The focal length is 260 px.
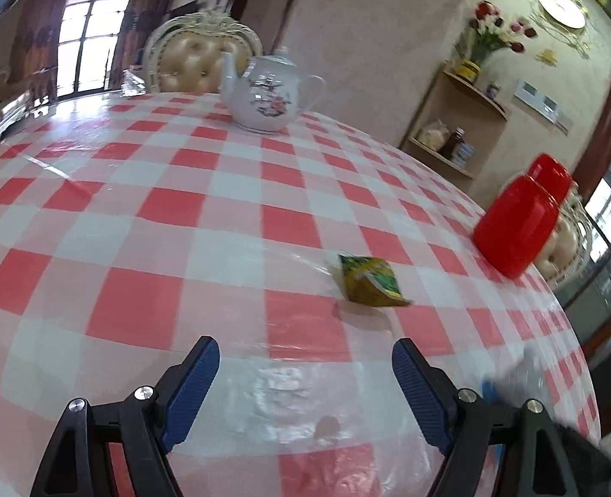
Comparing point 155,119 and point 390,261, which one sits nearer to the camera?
point 390,261

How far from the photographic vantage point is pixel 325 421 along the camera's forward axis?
0.120 meters

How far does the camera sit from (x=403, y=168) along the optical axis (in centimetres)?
58.5

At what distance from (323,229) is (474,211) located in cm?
56.4

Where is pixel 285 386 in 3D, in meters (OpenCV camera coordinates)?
(-0.011, 0.075, 0.130)

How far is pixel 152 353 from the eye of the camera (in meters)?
0.116

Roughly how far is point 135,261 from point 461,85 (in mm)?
1203

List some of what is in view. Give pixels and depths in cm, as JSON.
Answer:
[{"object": "white floral teapot", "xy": [266, 98], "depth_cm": 37.6}]

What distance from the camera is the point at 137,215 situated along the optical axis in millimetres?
186

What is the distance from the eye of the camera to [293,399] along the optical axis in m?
0.125

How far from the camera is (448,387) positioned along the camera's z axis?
0.072 m

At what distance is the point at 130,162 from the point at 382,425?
1.111 ft

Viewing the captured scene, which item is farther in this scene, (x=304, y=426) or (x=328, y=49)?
(x=328, y=49)

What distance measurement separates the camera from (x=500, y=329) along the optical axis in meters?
0.244

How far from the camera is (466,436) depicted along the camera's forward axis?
0.049 m

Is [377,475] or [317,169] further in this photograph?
[317,169]

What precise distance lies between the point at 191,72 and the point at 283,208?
0.957 meters

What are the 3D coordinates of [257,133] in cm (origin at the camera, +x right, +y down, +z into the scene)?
(-8.3, -20.0, 42.4)
